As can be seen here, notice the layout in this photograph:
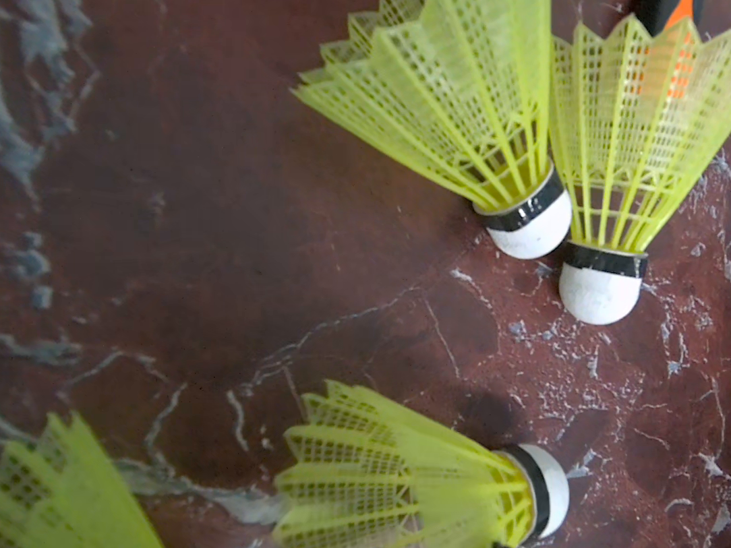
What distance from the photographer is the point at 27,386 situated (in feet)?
0.351

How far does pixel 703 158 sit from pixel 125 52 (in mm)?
150

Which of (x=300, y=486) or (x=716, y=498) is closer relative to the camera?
(x=300, y=486)

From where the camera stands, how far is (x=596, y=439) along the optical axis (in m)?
0.154

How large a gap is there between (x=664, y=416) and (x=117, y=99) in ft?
0.673

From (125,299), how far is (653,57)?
13.8cm

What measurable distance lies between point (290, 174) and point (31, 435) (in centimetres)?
7.9

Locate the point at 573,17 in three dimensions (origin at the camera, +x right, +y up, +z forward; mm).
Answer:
(76, 87, 161)

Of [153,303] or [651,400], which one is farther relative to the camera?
[651,400]

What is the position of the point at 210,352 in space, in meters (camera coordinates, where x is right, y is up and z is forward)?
(-0.037, -0.019, 0.118)

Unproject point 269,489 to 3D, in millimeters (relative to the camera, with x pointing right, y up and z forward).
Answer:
(-24, -52, 119)

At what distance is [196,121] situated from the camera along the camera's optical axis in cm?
12.1

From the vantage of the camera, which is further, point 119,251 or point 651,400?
point 651,400

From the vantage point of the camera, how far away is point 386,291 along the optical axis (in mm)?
132

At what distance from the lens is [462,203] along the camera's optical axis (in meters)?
0.142

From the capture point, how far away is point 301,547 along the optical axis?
0.120 m

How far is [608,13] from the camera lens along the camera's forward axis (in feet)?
0.546

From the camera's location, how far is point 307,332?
0.125 meters

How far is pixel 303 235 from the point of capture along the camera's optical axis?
0.415 feet

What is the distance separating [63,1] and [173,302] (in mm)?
64

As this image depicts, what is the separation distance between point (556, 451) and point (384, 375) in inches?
2.79
